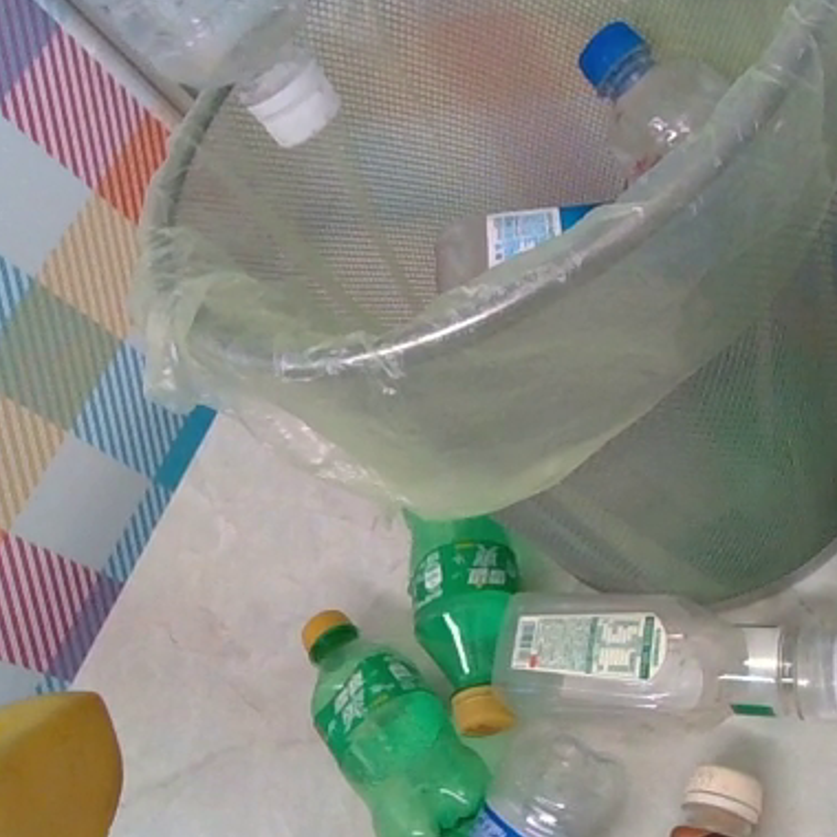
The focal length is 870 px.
<question>Assuming the gripper stays put, which way should the blue cap at (611,56) be moved to align with it? Answer left or right.</question>
<answer>left</answer>
<question>Would advancing the gripper 150 millimetres along its pointing direction carry the fingertips beyond the point level with the blue cap at (611,56)? (Y/N)</question>
<answer>N</answer>
<question>Which way does the blue cap at (611,56) need to move relative to the camera to reach the bin at (498,329), farther or closer?</question>
<answer>closer</answer>
<question>Going by the picture alone, is the bin at (498,329) up or down from the blue cap at (611,56)? One word.</question>
<answer>down</answer>
